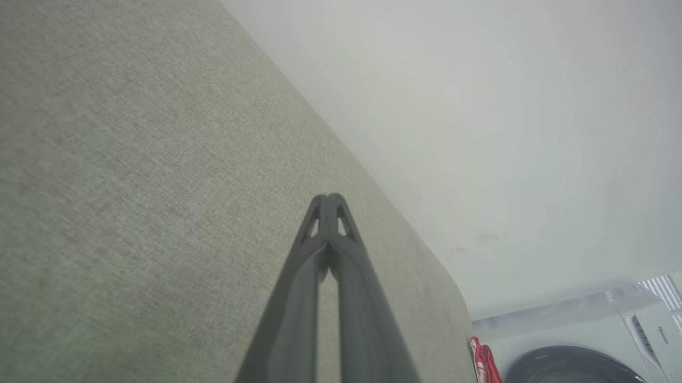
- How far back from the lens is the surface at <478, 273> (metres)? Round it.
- 0.99 m
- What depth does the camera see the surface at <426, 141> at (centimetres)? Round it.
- 68 cm
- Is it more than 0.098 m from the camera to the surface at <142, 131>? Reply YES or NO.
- YES
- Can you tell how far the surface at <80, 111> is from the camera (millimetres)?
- 145 mm
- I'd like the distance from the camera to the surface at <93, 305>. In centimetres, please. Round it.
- 12 cm
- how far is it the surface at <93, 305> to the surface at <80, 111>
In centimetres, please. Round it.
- 11 cm
